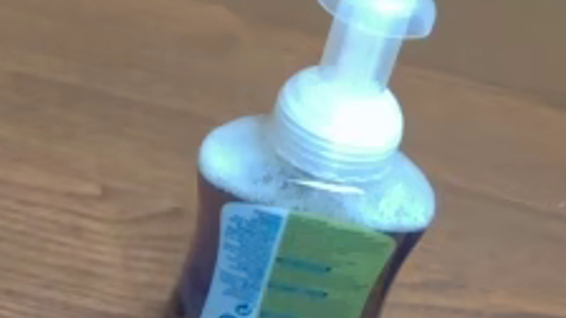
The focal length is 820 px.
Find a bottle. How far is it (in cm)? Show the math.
Pixel: (312, 190)
Edge pixels: (215, 131), (427, 221)
Size in the image = sqrt((427 - 215)^2 + (221 - 131)^2) = 230 px
Physical size ≈ 7.5 cm
Distance from the camera = focal length * physical size / size in the image = 820 * 7.5 / 230 = 26.7 cm
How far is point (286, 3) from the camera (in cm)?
59.7
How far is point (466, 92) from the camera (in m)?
0.60
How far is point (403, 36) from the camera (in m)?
0.24
